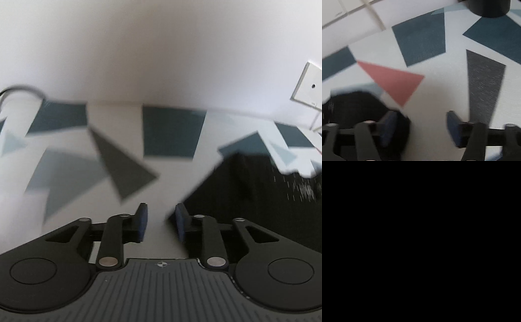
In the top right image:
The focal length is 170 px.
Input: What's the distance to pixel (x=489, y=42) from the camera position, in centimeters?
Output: Approximately 23.9 cm
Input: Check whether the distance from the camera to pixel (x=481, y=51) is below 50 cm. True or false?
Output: True
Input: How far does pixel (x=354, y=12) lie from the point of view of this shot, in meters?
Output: Approximately 0.290 m
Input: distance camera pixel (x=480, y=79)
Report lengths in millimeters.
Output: Approximately 208 mm
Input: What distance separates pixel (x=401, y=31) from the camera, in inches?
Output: Approximately 12.0 in
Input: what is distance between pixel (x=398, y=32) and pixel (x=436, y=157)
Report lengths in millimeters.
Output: Approximately 224 mm
